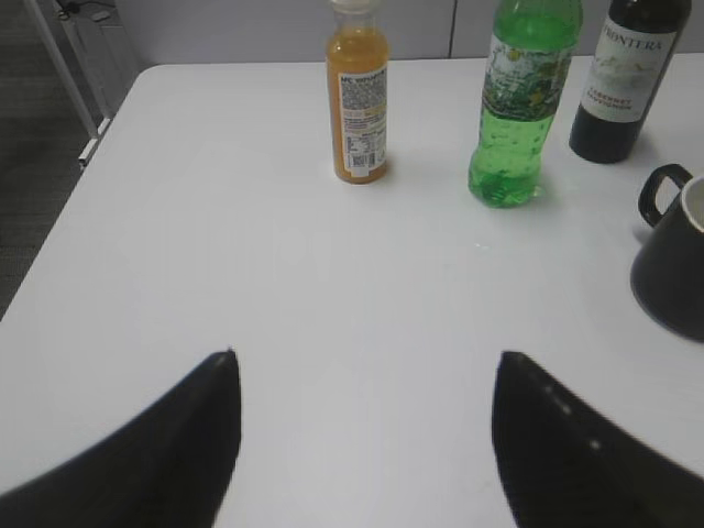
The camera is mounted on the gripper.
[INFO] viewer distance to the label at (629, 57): 44.0 centimeters
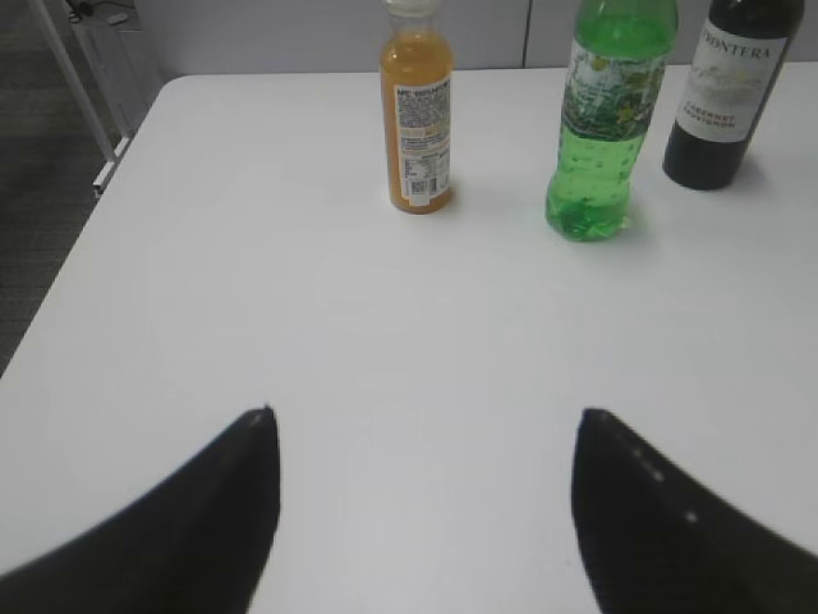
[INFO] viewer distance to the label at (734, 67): 43.9 centimeters
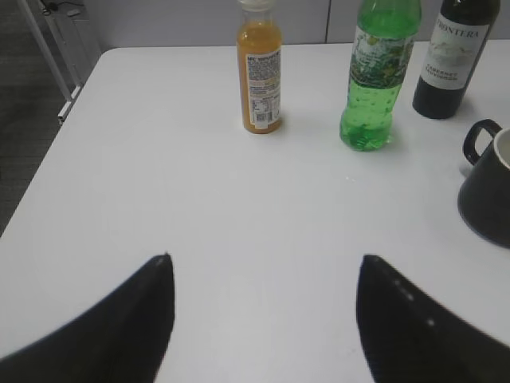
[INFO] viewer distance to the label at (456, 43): 44.1 centimeters
